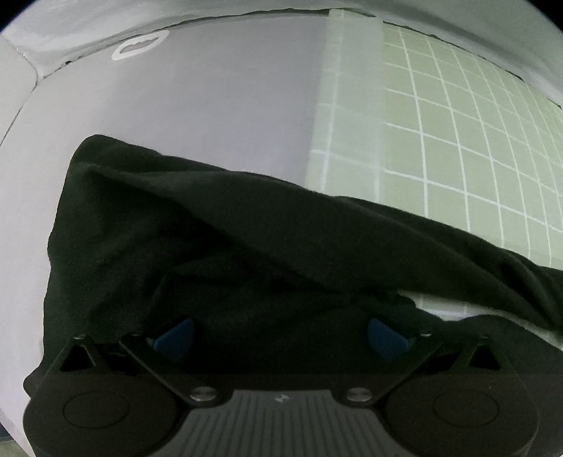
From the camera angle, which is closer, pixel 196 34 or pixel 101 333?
pixel 101 333

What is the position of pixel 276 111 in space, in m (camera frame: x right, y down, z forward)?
(-0.008, -0.102, 0.182)

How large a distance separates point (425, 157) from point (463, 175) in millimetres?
38

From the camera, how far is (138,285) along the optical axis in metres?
0.135

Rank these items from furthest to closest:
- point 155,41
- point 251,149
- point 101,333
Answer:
point 155,41
point 251,149
point 101,333

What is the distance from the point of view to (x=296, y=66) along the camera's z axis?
0.641ft

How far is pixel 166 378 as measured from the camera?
0.062 metres

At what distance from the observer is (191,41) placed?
0.698 feet

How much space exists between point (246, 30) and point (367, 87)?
0.149 m

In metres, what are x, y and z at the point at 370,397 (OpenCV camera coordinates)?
(0.021, 0.037, 0.056)

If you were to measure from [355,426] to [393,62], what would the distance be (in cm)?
29.1

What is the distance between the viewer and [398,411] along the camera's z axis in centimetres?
4.9

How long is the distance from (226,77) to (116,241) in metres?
0.161

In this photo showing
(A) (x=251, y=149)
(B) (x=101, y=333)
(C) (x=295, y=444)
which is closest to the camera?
(C) (x=295, y=444)

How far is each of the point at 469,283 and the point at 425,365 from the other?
0.308 ft

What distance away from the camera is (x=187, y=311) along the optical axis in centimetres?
13.3

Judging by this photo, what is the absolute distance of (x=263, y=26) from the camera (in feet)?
0.704

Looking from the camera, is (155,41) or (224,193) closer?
(224,193)

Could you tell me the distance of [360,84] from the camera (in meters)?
0.193

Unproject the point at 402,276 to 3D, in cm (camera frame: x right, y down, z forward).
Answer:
(6.4, 1.7, 13.7)

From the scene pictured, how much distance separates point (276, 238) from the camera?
13.5 cm

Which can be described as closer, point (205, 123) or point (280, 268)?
point (280, 268)

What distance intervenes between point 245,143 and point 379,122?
10.4 cm
